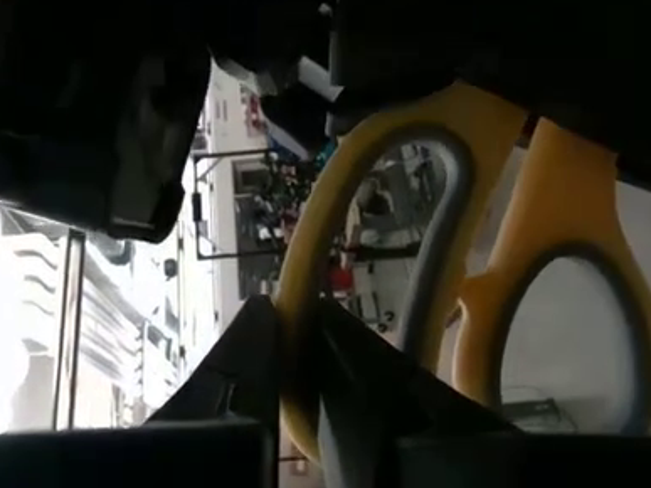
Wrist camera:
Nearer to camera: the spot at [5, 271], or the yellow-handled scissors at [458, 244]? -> The yellow-handled scissors at [458, 244].
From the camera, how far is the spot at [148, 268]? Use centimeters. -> 466.6 centimeters.
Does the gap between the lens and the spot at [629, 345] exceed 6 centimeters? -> Yes.
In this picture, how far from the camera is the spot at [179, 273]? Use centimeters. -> 499.7 centimeters.
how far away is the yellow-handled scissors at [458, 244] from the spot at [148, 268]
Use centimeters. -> 483.6 centimeters.
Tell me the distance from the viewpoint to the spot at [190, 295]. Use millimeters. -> 5003 millimeters.
